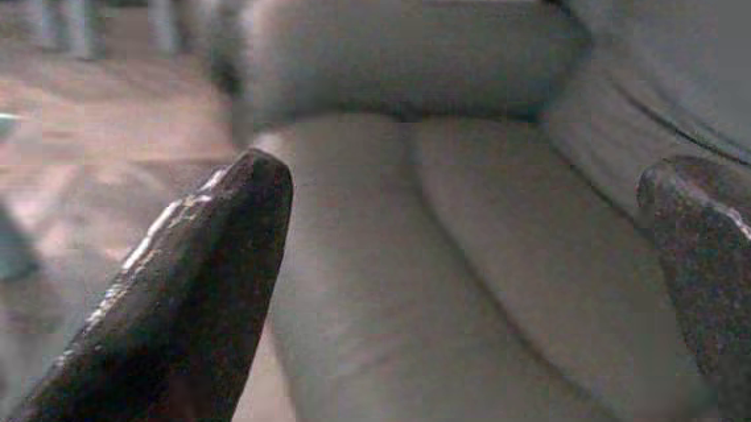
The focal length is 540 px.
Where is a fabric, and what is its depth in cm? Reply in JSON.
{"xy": [409, 367], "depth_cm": 46.7}
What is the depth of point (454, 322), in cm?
52.5
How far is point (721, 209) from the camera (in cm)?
7.6
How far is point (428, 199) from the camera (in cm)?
71.7
